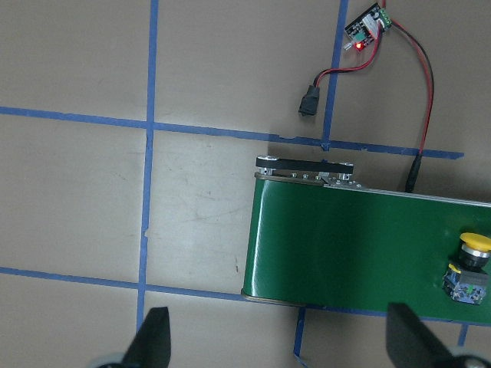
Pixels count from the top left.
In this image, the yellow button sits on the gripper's right.
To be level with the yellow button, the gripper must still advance 25.7 cm.
